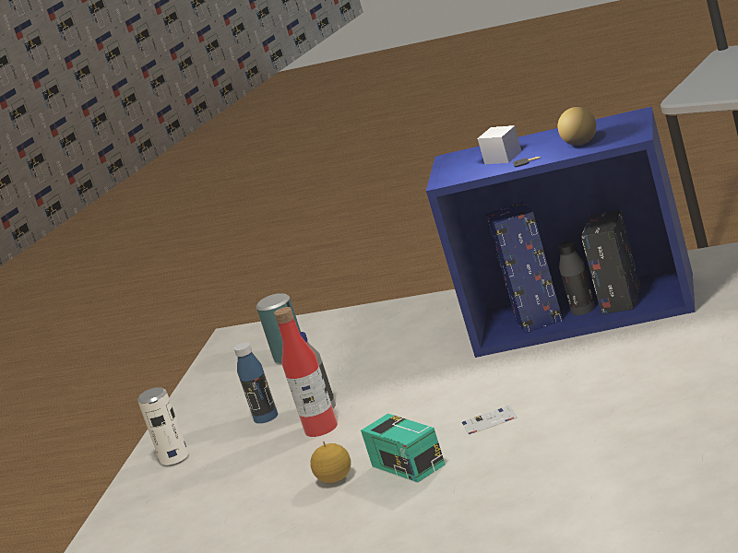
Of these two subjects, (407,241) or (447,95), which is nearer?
(407,241)

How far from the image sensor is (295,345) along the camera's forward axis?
339.4 centimetres

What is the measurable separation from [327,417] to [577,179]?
632 millimetres

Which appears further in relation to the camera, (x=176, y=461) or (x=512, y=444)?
(x=176, y=461)

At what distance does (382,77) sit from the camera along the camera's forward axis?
7741 mm

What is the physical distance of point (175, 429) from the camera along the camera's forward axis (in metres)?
3.487

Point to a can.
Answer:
(162, 426)

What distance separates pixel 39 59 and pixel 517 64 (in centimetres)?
175.6

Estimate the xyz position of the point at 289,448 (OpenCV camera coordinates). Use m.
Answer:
(-0.138, 0.297, 3.433)

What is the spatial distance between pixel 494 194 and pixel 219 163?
3.788 m

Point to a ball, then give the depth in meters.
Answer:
(577,126), 3.392 meters

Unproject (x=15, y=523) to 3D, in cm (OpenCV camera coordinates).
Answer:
(-88.6, 61.8, 497.7)

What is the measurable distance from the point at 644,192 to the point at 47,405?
2.538 metres

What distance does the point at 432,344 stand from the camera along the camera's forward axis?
12.031 ft

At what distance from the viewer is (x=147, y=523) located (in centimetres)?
332.4

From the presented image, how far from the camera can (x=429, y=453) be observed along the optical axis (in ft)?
10.457

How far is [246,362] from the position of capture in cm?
352.1

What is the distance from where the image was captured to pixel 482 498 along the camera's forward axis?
10.087 ft

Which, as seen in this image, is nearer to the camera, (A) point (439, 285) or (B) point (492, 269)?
(B) point (492, 269)
